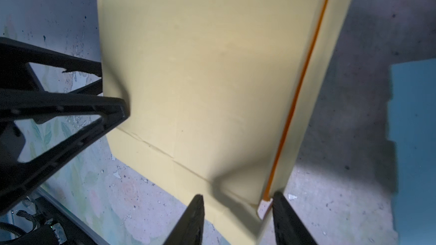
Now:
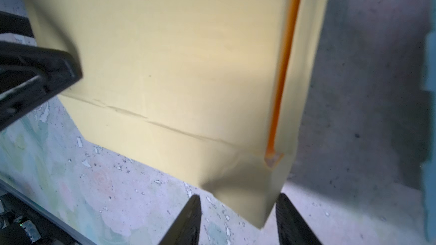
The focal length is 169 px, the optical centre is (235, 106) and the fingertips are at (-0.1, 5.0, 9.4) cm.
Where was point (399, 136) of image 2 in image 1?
[381, 171]
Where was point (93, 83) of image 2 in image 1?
[135, 121]
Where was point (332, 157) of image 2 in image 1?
[327, 184]
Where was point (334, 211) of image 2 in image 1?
[330, 231]
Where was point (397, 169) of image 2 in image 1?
[381, 198]
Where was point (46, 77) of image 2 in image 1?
[106, 118]
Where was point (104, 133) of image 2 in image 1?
[133, 157]
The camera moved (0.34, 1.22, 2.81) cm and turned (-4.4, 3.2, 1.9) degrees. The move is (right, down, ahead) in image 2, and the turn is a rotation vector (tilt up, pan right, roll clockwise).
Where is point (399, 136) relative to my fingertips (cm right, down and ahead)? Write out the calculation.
In image 1: (381, 171)
Lens distortion: small
Corrected for the turn = (381, 171) rotated by (4.4, -3.2, -1.9) degrees = (364, 150)
Parallax in x = 364 - 399 = -35 px
Pixels from centre = 364 - 235 = 129 px
Depth = (focal length * move right - pixels from centre * move ahead) / parallax = (169 * 0.34 - 129 * 2.81) / (-35) = (57.46 - 362.49) / (-35) = -305.03 / (-35) = 8.7 cm
Right of the camera: about 8.5 cm
Down from the camera: about 1.4 cm
From the fingertips = (right, down, depth) - fingertips = (8.5, 1.4, 8.7) - (-0.1, 5.0, 9.4) = (8.6, -3.6, -0.7) cm
Would the fingertips close on that exact spot? no
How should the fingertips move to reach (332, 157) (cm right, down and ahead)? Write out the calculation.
In image 1: (327, 184)
Lens distortion: small
Corrected for the turn = (327, 184) rotated by (4.4, -3.2, -1.9) degrees = (315, 164)
Parallax in x = 315 - 332 = -17 px
Pixels from centre = 315 - 235 = 80 px
Depth = (focal length * move right - pixels from centre * move ahead) / parallax = (169 * 0.34 - 80 * 2.81) / (-17) = (57.46 - 224.8) / (-17) = -167.34 / (-17) = 9.8 cm
Right of the camera: about 5.6 cm
Down from the camera: about 2.8 cm
From the fingertips = (right, down, depth) - fingertips = (5.6, 2.8, 9.8) - (-0.1, 5.0, 9.4) = (5.7, -2.2, 0.4) cm
Would the fingertips close on that exact spot? no
